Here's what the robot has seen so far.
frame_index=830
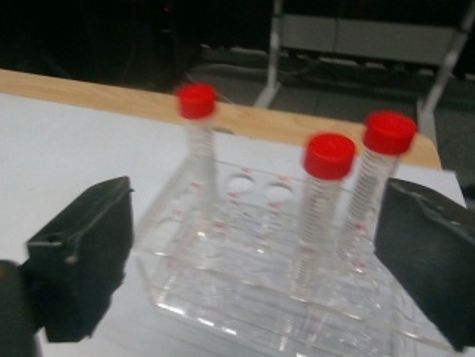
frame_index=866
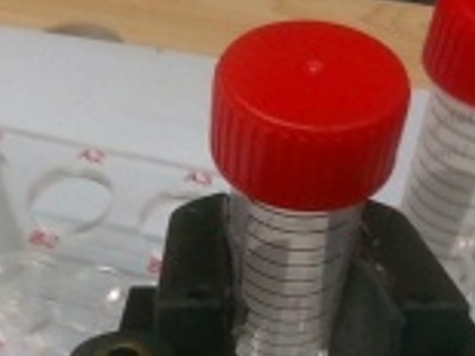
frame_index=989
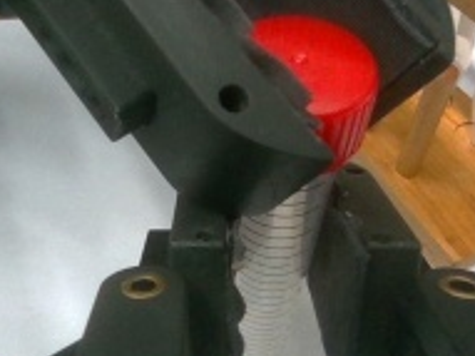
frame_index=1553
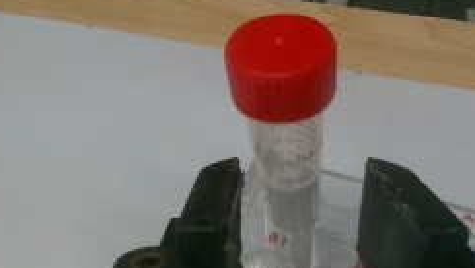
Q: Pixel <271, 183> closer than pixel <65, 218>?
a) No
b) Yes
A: b
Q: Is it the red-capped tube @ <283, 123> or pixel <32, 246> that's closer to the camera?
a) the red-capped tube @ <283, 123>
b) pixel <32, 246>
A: a
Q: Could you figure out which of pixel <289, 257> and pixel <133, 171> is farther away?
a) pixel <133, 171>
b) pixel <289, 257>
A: a
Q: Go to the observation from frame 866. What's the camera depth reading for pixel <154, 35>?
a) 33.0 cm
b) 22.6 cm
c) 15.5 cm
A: a
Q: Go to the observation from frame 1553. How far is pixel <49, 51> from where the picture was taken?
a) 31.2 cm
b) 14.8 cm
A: a
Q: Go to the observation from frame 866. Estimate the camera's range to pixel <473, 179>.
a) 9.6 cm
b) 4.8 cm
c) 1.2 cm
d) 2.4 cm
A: a
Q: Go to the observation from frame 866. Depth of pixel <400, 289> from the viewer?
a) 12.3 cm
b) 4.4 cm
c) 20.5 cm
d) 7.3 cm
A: d
